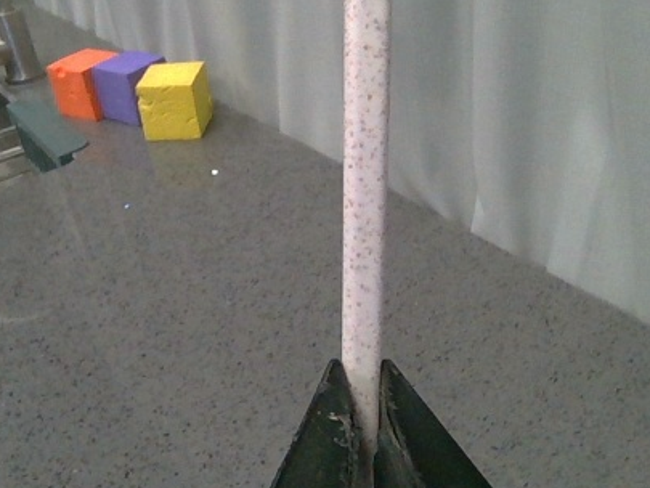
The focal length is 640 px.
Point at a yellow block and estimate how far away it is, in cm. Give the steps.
Location: (174, 98)
Endpoints: (173, 62), (176, 138)
Size in pixels = sqrt((176 - 173)^2 + (138 - 62)^2) = 76 px
True size ≈ 7.9 cm
Distance from the camera = focal length * true size / size in pixels = 640 * 7.9 / 76 = 66.5 cm
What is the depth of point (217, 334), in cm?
41.3
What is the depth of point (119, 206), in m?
0.565
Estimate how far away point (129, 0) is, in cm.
83.4
